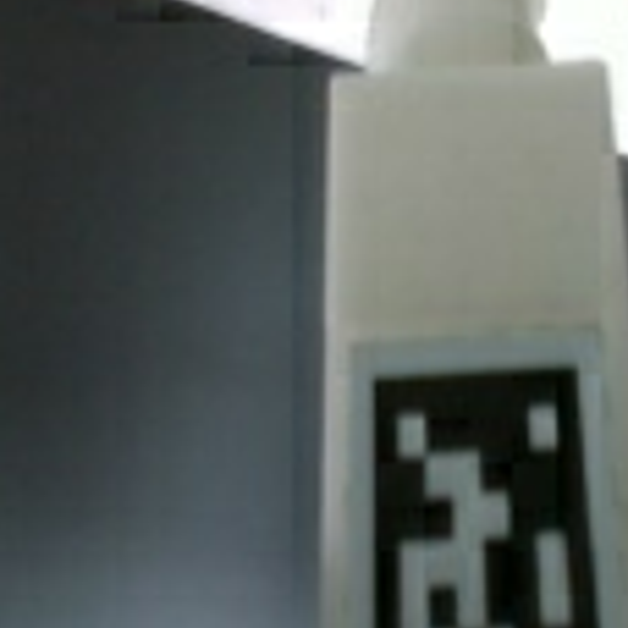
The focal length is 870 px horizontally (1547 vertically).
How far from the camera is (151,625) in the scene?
11.77 inches

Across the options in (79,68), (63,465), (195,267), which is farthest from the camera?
(63,465)

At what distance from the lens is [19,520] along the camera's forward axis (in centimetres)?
28.0

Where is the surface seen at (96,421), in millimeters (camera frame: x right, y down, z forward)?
(-61, 17, 258)

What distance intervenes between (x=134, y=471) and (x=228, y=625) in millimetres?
51

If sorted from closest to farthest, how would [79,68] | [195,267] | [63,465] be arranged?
1. [79,68]
2. [195,267]
3. [63,465]

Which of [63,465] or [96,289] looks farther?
[63,465]

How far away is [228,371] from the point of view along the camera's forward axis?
0.802 feet

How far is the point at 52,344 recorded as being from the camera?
245 mm

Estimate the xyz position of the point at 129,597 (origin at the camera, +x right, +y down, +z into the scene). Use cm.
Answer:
(-5.9, 5.2, 29.3)

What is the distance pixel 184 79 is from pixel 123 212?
30 millimetres

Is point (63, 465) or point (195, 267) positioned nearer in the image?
point (195, 267)

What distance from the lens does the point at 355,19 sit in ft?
0.519

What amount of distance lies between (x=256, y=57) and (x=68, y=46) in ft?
0.135

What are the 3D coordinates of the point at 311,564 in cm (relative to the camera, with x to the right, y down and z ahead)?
(-0.1, 4.5, 27.9)

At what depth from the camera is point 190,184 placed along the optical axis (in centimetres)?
21.8

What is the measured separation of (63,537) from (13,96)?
9.7cm

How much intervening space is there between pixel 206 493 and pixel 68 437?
0.129ft

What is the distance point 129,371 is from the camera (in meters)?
0.248

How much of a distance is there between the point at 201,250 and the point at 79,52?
0.131 feet

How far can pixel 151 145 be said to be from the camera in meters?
0.214

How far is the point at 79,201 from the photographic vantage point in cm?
22.3
